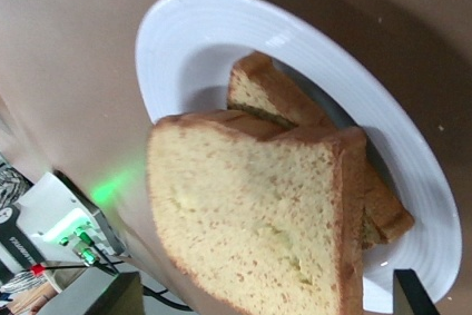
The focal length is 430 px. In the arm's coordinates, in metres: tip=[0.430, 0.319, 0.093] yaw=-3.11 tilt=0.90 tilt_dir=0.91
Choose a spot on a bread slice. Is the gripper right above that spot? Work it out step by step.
Bread slice: at (256, 199)
Going straight down, the gripper lands at: (321, 217)
Error right in the image ≈ -0.034 m
Error up in the image ≈ -0.013 m (measured in the arm's xy plane; from this camera angle, the point appears above the landing spot)
Image right, in the arm's axes = (cos(yaw), sin(yaw)) = (cos(-3.11), sin(-3.11)) = (-1.000, -0.032)
Image up, in the arm's axes = (-sin(yaw), cos(yaw)) = (0.032, -1.000)
Move = error right × image right + error up × image up = -0.034 × (-1.000, -0.032) + (-0.013) × (0.032, -1.000) = (0.034, 0.014) m
Target = tip + move = (0.430, 0.319) + (0.034, 0.014) = (0.464, 0.333) m
Length of the move = √(0.034² + 0.014²) = 0.037 m
Lined up (within 0.02 m)? 0.037 ≥ 0.02, so no
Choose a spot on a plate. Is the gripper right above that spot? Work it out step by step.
Plate: at (199, 29)
Going straight down, the gripper lands at: (321, 217)
Error right in the image ≈ -0.097 m
Error up in the image ≈ 0.041 m
Image right, in the arm's axes = (cos(yaw), sin(yaw)) = (cos(-3.11), sin(-3.11)) = (-1.000, -0.032)
Image up, in the arm's axes = (-sin(yaw), cos(yaw)) = (0.032, -1.000)
Move = error right × image right + error up × image up = -0.097 × (-1.000, -0.032) + 0.041 × (0.032, -1.000) = (0.098, -0.038) m
Target = tip + move = (0.430, 0.319) + (0.098, -0.038) = (0.528, 0.281) m
Length of the move = √(0.098² + (-0.038)²) = 0.105 m
Lined up (within 0.02 m)? 0.105 ≥ 0.02, so no
